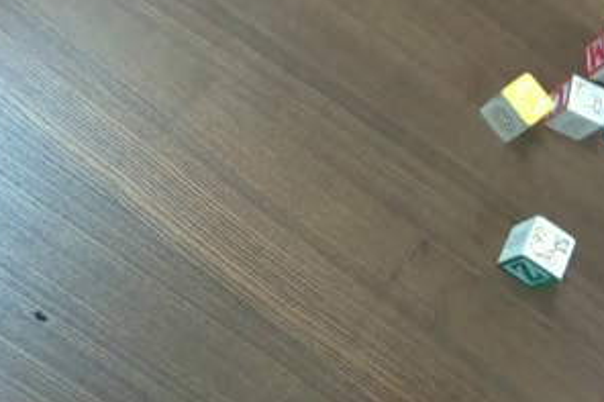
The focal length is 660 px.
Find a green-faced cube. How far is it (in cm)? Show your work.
Position in the image: (541, 245)
Edges: (522, 281), (552, 222)
Size in the image = √((552 - 522)² + (281 - 222)²) = 66 px
Physical size ≈ 4.1 cm
Depth = focal length × physical size / size in the image = 660 × 4.1 / 66 = 41.0 cm
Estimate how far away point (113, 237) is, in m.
0.365
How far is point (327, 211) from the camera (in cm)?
40.6
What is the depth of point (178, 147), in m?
0.393
